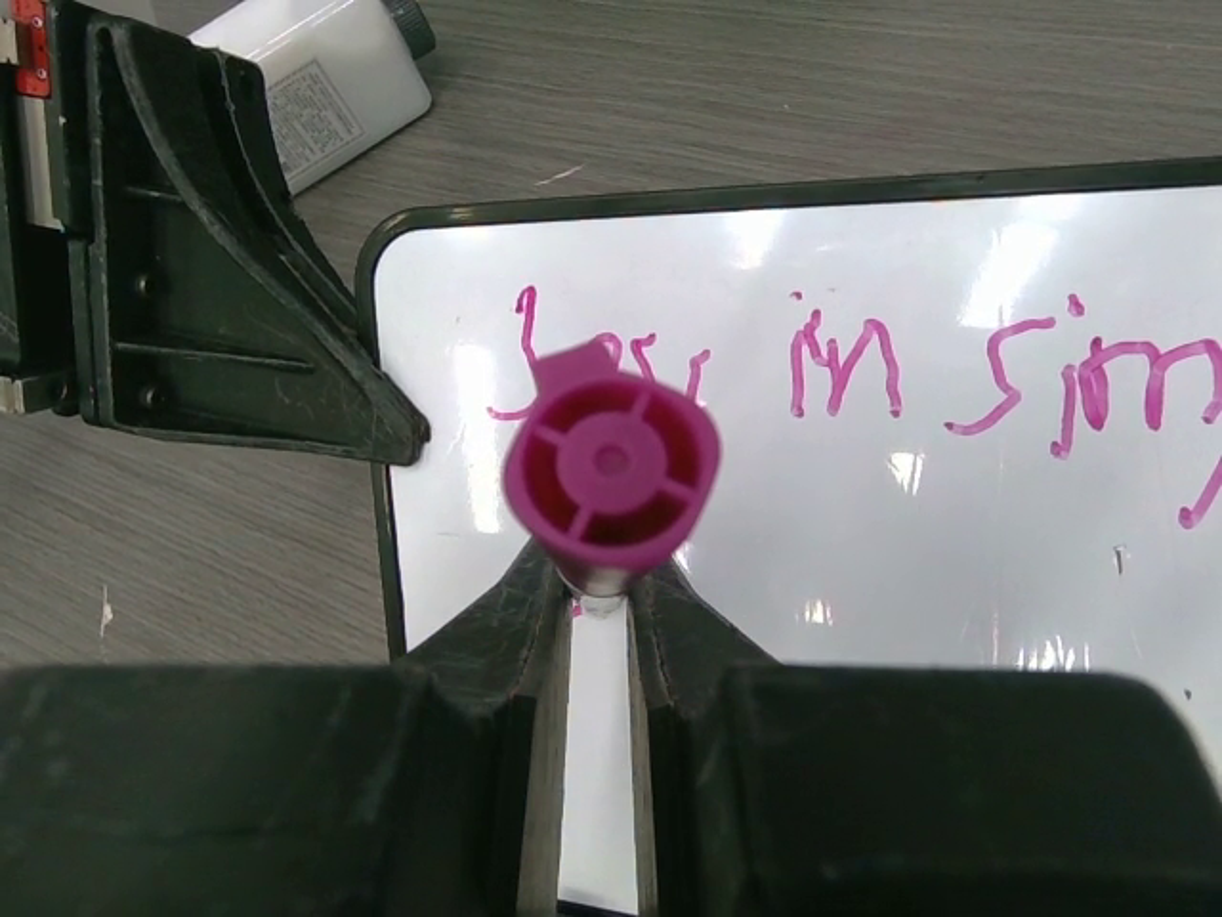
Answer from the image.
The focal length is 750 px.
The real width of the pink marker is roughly 1.7 centimeters.
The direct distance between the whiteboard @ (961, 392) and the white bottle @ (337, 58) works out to 33.0 centimeters.
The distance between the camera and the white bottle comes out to 35.2 centimeters.
